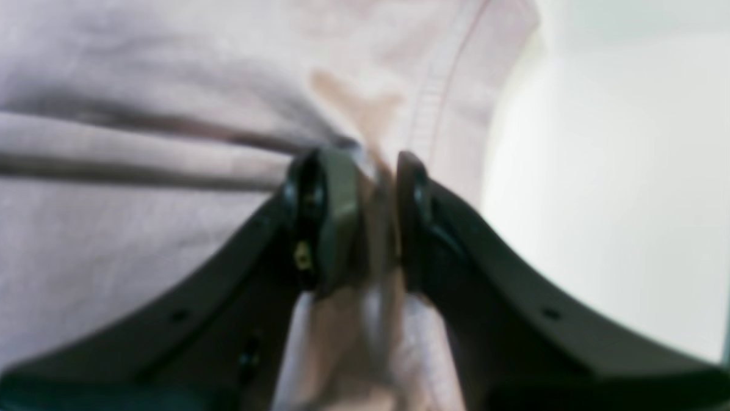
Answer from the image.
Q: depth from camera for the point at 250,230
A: approx. 82 mm
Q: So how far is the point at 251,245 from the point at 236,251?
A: approx. 3 mm
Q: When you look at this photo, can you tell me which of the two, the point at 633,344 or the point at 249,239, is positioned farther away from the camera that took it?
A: the point at 249,239
